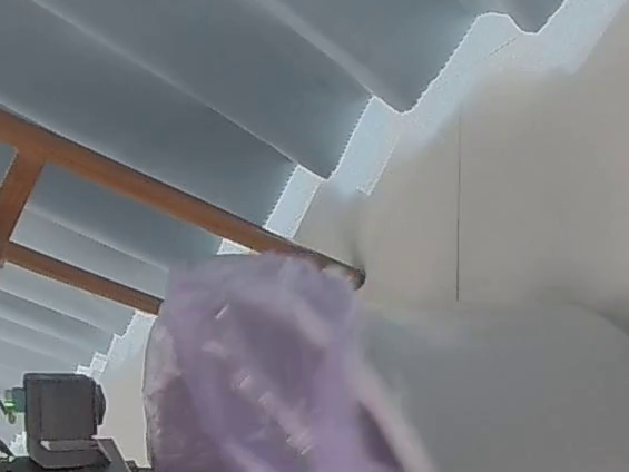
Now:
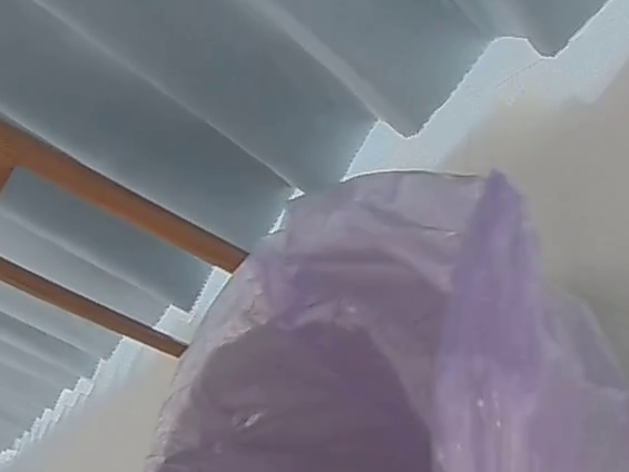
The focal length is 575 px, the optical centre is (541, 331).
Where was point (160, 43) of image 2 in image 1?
[165, 36]
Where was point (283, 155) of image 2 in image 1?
[284, 133]
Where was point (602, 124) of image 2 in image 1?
[581, 94]
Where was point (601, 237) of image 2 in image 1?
[581, 200]
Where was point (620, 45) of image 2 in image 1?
[596, 18]
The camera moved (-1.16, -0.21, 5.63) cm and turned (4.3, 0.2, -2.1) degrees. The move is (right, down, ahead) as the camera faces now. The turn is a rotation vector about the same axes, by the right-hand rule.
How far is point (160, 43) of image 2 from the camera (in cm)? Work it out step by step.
Match in image 1: (165, 36)
Lens distortion: too large to triangulate
Depth by eye ≈ 53.2 cm
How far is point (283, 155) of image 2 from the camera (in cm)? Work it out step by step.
Match in image 1: (284, 133)
Lens distortion: too large to triangulate
Depth by eye ≈ 67.4 cm
